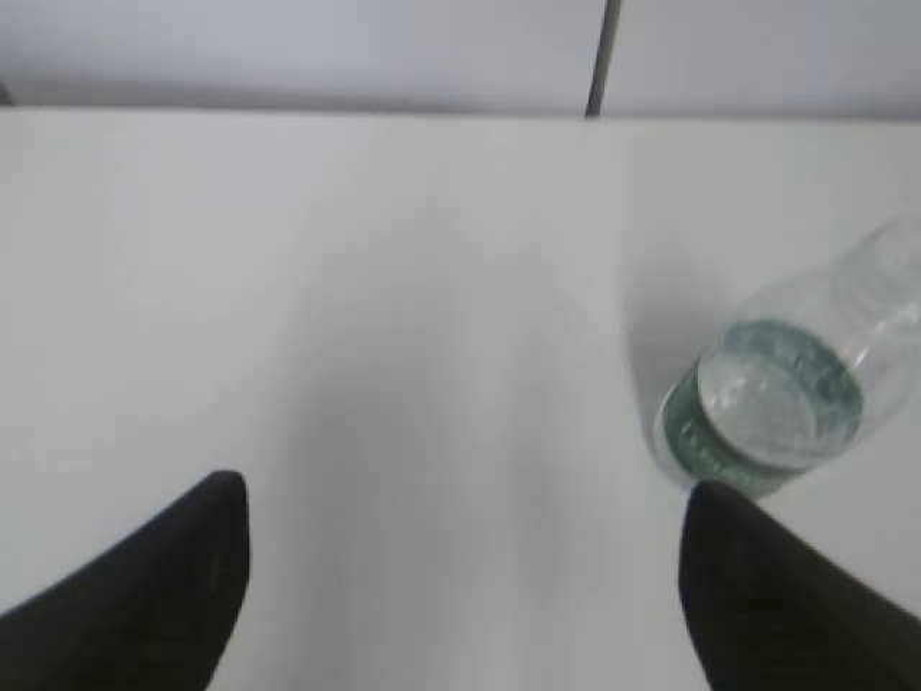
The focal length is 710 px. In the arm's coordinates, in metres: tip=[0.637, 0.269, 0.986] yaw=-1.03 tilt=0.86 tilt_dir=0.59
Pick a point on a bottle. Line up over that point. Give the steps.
Bottle: pixel (813, 366)
Going straight down, the gripper lands at: (497, 625)
Error right in the image ≈ 0.107 m
Error up in the image ≈ 0.069 m
Image right, in the arm's axes = (cos(yaw), sin(yaw)) = (cos(-1.03), sin(-1.03)) = (0.515, -0.857)
Image up, in the arm's axes = (-sin(yaw), cos(yaw)) = (0.857, 0.515)
Move = error right × image right + error up × image up = 0.107 × (0.515, -0.857) + 0.069 × (0.857, 0.515) = (0.114, -0.056) m
Target = tip + move = (0.637, 0.269) + (0.114, -0.056) = (0.751, 0.213) m
Length of the move = √(0.114² + (-0.056)²) = 0.127 m
Lined up already (within 0.02 m)? 0.127 ≥ 0.02, so no
